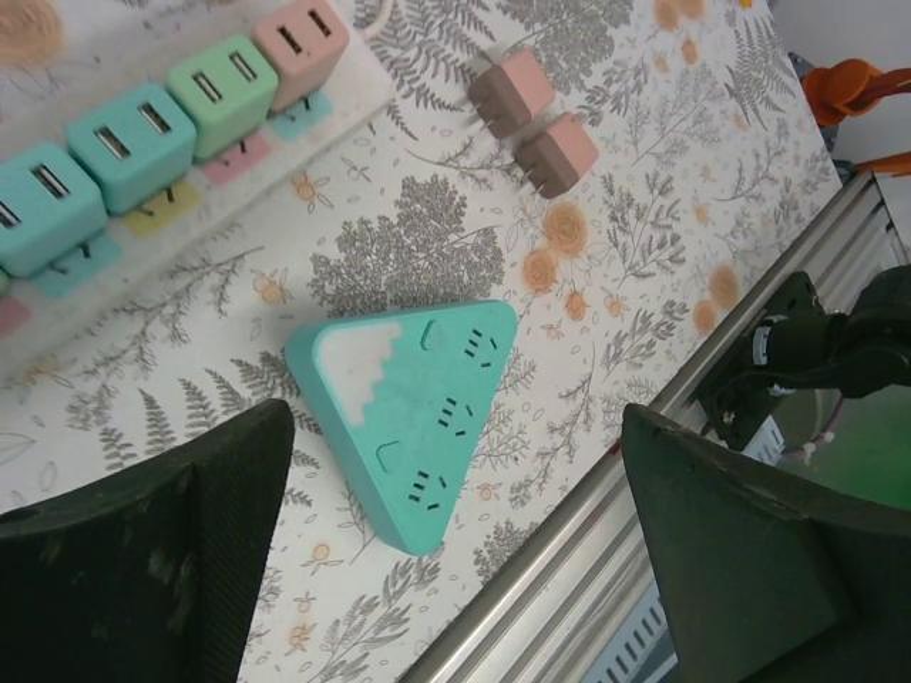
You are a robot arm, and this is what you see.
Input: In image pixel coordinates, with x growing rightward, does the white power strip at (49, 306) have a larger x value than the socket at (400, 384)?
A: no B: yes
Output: A: no
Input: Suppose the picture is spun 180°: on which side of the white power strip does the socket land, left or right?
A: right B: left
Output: B: left
